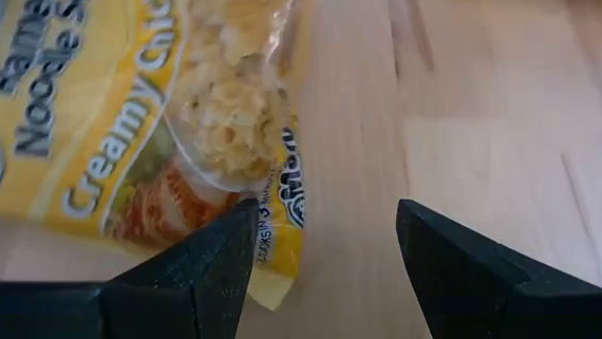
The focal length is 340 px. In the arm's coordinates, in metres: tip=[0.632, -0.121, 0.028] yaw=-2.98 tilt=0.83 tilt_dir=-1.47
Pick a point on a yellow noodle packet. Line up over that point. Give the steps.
Yellow noodle packet: pixel (111, 96)
Going straight down, the gripper lands at: (317, 227)
Error right in the picture ≈ -0.065 m
Error up in the picture ≈ 0.028 m
Picture right, in the arm's axes = (cos(yaw), sin(yaw)) = (cos(-2.98), sin(-2.98)) = (-0.987, -0.161)
Picture up, in the arm's axes = (-sin(yaw), cos(yaw)) = (0.161, -0.987)
Move = error right × picture right + error up × picture up = -0.065 × (-0.987, -0.161) + 0.028 × (0.161, -0.987) = (0.069, -0.017) m
Goal = tip + move = (0.632, -0.121) + (0.069, -0.017) = (0.701, -0.138) m
Distance to move = √(0.069² + (-0.017)²) = 0.071 m
Lined up already (within 0.02 m)? 0.071 ≥ 0.02, so no
